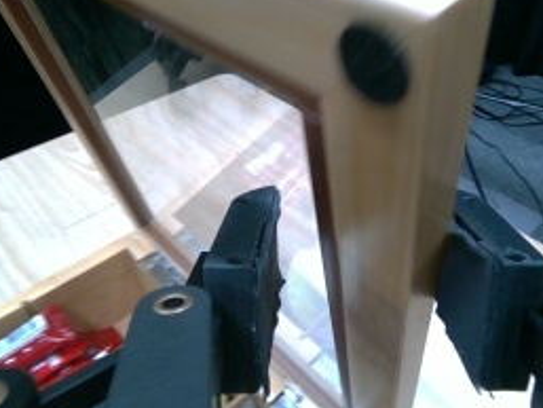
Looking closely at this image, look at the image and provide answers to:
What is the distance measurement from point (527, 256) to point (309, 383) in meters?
0.191

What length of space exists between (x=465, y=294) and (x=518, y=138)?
1826mm

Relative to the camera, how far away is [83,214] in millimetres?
464

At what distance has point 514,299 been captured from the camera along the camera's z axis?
70 mm

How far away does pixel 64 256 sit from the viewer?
0.425 meters

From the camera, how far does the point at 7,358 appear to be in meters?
0.285

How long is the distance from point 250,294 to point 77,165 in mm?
499

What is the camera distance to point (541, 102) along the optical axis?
181.3cm

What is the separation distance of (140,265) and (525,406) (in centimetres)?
28.1

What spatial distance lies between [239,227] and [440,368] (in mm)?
299

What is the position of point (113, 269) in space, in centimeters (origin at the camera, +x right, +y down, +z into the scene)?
(-10.9, 4.5, 33.0)

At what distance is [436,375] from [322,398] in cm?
13.0

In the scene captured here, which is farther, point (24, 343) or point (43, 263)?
point (43, 263)

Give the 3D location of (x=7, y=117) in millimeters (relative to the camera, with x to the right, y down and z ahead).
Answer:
(-710, -236, 1300)

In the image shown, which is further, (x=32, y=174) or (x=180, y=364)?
(x=32, y=174)

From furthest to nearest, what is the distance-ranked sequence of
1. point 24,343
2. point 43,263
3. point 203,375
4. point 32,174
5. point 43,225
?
point 32,174
point 43,225
point 43,263
point 24,343
point 203,375

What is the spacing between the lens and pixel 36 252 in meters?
0.430

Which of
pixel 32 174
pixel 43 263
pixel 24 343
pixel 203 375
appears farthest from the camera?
pixel 32 174

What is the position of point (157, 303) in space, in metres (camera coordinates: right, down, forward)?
(-0.016, 0.014, 0.070)

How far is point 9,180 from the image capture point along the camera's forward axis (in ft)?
1.665

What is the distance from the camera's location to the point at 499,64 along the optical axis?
1945 mm

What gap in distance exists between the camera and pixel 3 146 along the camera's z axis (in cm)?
133.8

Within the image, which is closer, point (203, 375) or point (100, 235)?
point (203, 375)
